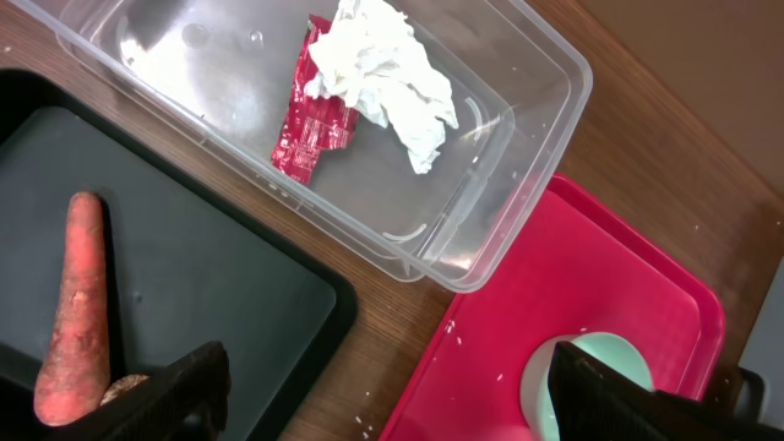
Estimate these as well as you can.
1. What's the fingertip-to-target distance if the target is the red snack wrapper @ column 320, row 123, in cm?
It measures 23.6 cm.
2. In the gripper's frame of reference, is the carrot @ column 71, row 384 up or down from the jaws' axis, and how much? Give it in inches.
The TCP, moving up or down in the gripper's frame to center on the carrot @ column 71, row 384, needs to go 4.7 in down.
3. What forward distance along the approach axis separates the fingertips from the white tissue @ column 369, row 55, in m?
I'd say 0.240 m.
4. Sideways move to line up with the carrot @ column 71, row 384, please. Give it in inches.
Roughly 7.6 in to the left.
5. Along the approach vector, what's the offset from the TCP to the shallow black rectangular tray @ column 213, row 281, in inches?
Around 6.8 in forward.
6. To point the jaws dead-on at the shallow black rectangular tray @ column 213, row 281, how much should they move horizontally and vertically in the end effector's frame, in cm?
Move the gripper 13.3 cm to the left and 9.7 cm down.
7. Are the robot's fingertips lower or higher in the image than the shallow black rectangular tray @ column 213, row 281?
The robot's fingertips are lower in the image.
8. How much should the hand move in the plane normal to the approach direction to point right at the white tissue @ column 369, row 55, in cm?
To center the white tissue @ column 369, row 55 on the tool axis, the gripper moves 1.7 cm to the left and 5.4 cm up.
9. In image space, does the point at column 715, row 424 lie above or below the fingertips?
In the photo, the point at column 715, row 424 is below the fingertips.
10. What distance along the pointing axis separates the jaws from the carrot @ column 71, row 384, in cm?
9.9 cm in the pointing direction.
